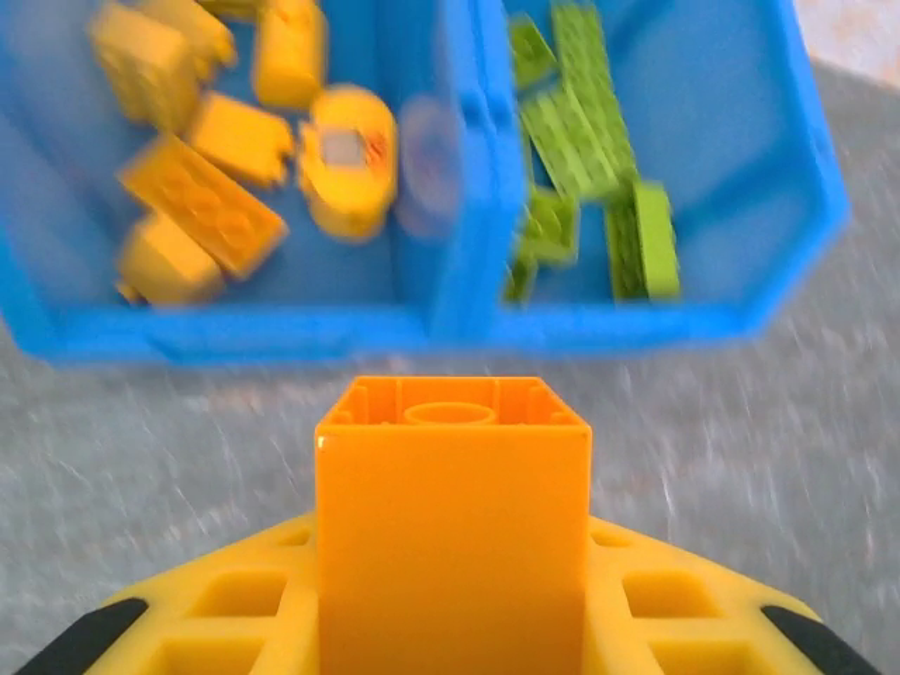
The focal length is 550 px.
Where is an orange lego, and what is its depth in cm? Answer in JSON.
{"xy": [170, 176], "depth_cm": 23.7}
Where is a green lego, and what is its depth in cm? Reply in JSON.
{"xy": [577, 162], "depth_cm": 30.6}
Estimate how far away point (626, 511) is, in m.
0.285
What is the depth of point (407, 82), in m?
0.249
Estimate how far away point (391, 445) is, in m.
0.062
